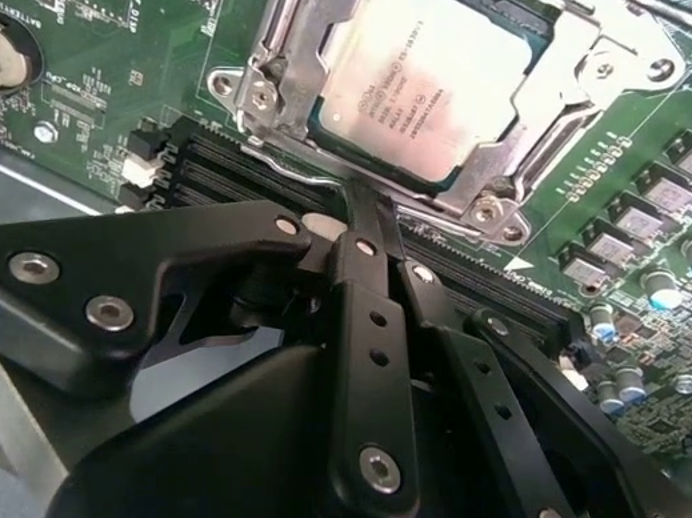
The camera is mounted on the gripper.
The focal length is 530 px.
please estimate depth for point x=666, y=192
0.134 m.
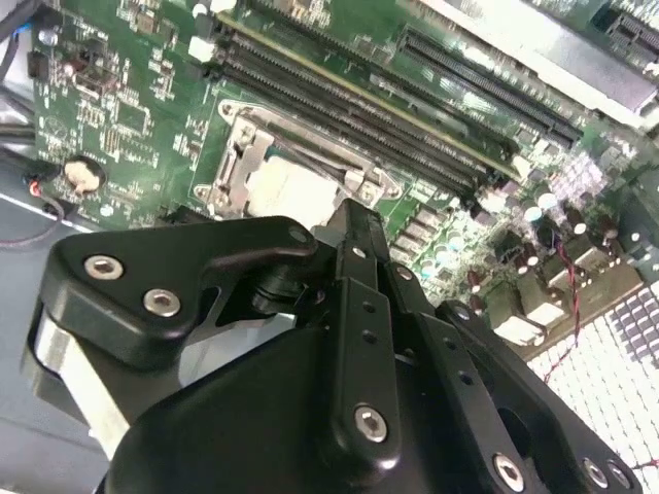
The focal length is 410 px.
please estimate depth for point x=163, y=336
0.066 m.
